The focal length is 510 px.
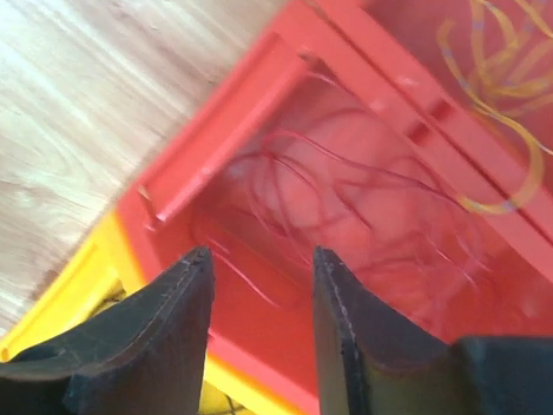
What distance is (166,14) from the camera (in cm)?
22.2

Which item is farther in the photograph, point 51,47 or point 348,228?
point 348,228

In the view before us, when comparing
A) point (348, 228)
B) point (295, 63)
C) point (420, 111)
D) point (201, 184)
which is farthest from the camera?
point (348, 228)

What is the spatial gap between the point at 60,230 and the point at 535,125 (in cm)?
24.4

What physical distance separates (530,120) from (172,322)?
8.09 inches

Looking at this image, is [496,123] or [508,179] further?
[496,123]

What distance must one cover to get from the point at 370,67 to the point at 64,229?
0.606 ft

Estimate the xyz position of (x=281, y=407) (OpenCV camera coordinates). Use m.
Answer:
(0.002, 0.083, 0.212)

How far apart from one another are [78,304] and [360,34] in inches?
6.68

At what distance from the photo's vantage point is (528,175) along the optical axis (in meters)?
0.17

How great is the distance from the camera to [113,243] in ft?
0.72

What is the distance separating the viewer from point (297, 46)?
0.607 feet

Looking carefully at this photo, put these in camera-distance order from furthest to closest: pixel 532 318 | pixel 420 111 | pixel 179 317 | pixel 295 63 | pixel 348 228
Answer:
pixel 348 228
pixel 532 318
pixel 295 63
pixel 420 111
pixel 179 317

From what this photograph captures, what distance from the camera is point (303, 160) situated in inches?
9.84

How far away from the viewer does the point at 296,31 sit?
0.607ft

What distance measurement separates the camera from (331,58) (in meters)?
0.17

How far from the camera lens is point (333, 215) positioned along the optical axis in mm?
262

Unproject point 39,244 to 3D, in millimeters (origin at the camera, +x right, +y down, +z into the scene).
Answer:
(-127, 20, 271)

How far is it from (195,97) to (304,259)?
102 millimetres

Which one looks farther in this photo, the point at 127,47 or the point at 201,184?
the point at 127,47

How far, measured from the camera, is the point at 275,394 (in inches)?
8.36

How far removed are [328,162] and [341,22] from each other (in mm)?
86

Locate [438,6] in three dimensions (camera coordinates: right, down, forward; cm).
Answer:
(7.0, -8.7, 21.6)
